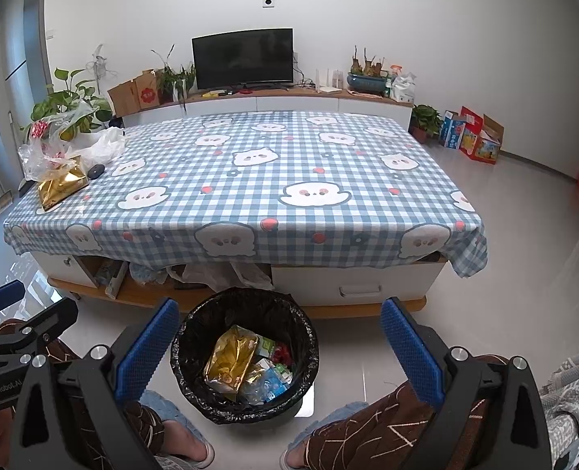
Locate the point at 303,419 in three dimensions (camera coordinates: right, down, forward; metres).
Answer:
(0.040, 0.487, 0.531)

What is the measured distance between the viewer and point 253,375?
51.8 cm

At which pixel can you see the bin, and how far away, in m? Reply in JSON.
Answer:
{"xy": [245, 357], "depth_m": 0.531}

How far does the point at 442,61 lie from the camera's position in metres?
1.412

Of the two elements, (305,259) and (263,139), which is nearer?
(305,259)

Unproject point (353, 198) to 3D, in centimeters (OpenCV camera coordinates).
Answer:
(11.4, -6.4, 43.1)

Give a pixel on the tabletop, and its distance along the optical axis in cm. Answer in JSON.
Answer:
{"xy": [276, 178], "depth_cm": 47.9}

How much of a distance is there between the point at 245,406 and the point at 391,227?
1.511 feet

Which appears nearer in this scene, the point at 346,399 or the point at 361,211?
the point at 361,211

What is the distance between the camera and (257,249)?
418mm

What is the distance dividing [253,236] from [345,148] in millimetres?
350

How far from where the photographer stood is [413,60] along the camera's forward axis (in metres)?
1.452

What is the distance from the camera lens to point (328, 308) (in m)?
0.603

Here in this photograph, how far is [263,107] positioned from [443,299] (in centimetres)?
157.5

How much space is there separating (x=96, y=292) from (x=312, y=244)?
692 mm

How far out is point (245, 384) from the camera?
495mm

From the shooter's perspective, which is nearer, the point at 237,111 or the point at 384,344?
the point at 384,344

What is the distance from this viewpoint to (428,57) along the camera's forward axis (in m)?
1.407

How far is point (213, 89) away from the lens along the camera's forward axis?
64.15 inches
